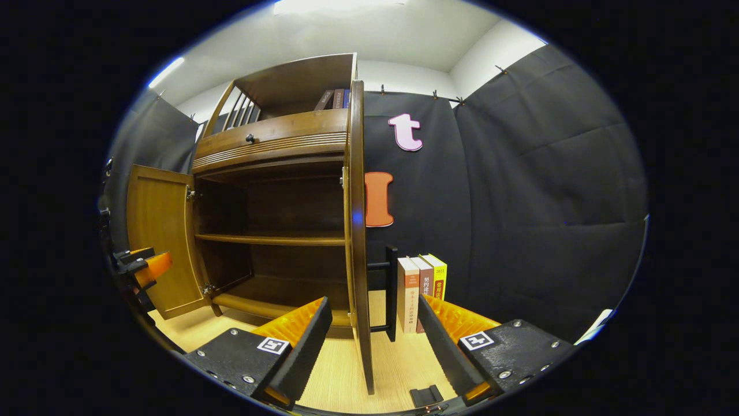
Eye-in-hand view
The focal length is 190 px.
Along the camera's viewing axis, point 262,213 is 80.1 cm out.
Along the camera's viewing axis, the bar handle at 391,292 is 18.7 cm out.
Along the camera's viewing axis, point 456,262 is 94.9 cm out.
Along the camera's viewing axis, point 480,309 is 78.4 cm out.
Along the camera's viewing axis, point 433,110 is 101.9 cm out.
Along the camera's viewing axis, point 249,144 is 40.8 cm out.
